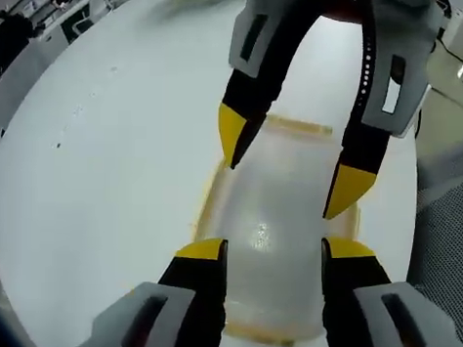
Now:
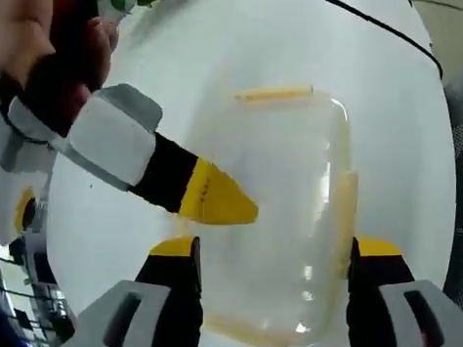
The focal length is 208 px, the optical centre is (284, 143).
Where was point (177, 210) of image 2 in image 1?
moved
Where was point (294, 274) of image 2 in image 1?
[275, 282]
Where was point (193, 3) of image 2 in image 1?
[220, 8]
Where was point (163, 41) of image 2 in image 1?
[181, 31]
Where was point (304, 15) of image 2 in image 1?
[322, 63]
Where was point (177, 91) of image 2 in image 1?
[187, 84]
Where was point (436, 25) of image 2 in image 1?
hidden
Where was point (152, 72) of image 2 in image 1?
[163, 56]
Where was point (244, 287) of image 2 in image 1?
hidden
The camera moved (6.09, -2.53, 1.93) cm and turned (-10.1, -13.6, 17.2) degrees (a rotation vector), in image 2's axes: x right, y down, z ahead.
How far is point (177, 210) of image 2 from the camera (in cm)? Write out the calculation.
Match in image 1: it moved, so can't triangulate
Depth ≈ 6.7 cm
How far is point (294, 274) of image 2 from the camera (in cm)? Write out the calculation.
Match in image 1: (275, 282)
Lens distortion: too large to triangulate
Depth ≈ 16.6 cm
